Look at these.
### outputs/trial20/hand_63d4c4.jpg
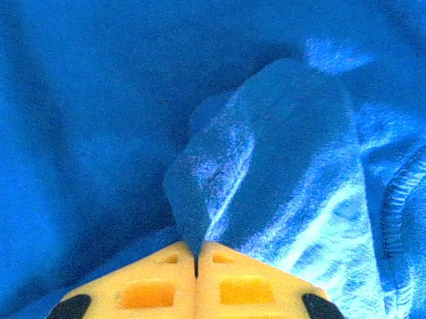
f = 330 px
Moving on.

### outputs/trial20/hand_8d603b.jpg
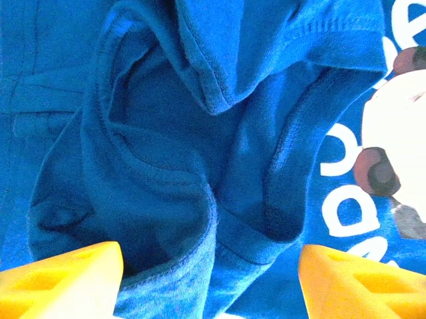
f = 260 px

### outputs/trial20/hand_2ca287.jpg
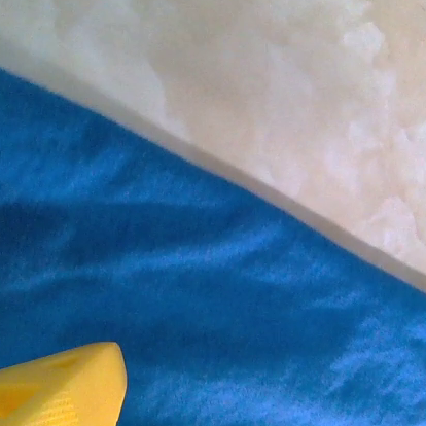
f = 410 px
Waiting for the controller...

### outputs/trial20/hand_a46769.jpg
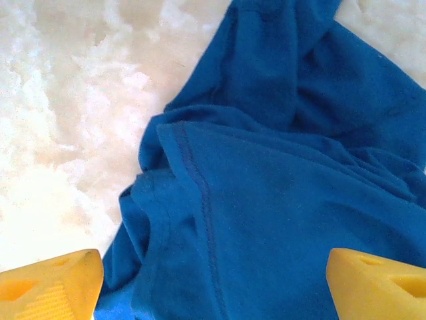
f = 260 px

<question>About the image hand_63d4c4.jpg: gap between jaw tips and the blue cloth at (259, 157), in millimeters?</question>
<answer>49 mm</answer>
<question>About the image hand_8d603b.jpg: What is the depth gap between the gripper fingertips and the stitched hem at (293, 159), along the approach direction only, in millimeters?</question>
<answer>52 mm</answer>
